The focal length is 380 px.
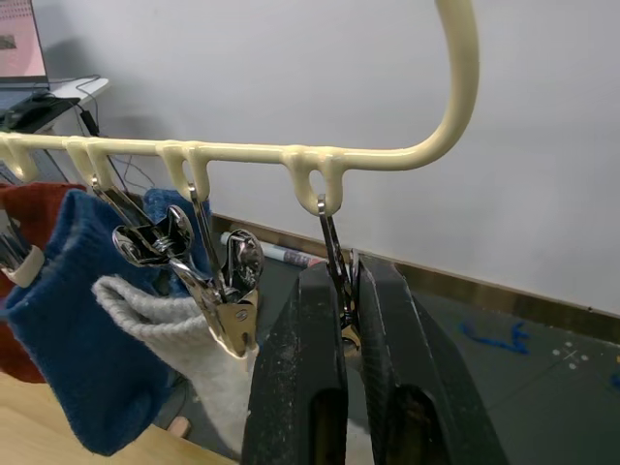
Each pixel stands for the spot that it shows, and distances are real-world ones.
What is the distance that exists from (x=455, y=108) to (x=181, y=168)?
8.0cm

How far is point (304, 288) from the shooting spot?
80 millimetres

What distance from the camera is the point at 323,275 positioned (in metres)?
0.09

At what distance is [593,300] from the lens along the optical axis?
2.921 feet

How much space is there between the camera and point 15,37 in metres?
0.96

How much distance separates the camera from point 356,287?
93mm

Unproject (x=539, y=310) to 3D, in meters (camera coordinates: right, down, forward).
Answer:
(0.594, 0.209, 0.967)

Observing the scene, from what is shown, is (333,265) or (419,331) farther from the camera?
(333,265)

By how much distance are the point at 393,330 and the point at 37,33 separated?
4.050 feet

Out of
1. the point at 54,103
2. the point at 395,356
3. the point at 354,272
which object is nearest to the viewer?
the point at 395,356

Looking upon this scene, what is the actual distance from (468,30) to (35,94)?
1.17 meters

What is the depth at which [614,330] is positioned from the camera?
91.5cm

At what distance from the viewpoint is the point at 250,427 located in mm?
58

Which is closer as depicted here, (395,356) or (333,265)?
(395,356)

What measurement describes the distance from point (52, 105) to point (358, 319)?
3.525 ft

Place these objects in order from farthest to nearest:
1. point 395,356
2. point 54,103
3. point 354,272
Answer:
point 54,103 > point 354,272 > point 395,356

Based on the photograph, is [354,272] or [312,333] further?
[354,272]

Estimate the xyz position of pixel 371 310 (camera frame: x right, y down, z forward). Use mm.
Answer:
(13, 16, 77)

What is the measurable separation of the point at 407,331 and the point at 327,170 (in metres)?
0.05

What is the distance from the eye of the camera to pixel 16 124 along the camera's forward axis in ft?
2.77

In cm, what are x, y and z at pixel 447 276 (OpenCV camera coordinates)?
(37.1, 12.7, 101.7)

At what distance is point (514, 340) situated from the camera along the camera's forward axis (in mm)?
962

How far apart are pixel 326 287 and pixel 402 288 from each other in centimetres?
1.6
